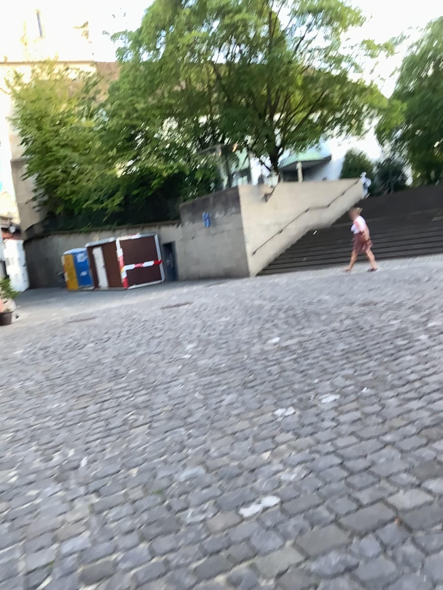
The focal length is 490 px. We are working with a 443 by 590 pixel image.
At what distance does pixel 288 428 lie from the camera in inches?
122

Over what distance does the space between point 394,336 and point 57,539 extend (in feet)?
12.1

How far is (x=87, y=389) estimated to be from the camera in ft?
15.8

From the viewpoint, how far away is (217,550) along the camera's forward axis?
2.02m

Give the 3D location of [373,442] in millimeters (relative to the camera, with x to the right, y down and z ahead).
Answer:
(845, 850, 2717)

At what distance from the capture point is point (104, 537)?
225 cm

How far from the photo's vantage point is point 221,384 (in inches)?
168

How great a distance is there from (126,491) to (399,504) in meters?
1.38

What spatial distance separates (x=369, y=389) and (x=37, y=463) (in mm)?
2327

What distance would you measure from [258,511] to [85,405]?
2.45m

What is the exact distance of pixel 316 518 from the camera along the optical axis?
212cm

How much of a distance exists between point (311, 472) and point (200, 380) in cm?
211

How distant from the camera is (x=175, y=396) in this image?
415cm

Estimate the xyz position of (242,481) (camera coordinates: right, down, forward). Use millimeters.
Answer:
(113, 999, 2545)

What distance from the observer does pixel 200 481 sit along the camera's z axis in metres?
2.62

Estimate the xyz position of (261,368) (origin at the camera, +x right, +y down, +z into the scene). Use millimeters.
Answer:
(374, 745, 4574)

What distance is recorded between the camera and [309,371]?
4.25 meters
